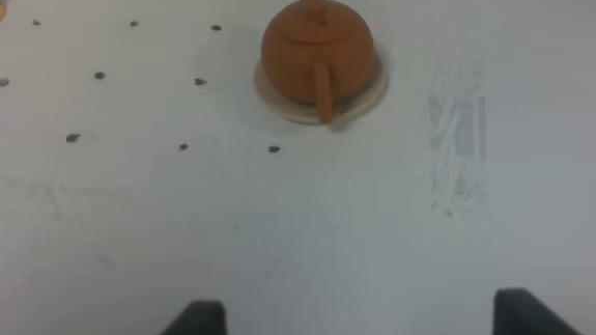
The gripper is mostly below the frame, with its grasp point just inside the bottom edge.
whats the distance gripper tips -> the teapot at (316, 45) The gap is 35.2 centimetres.
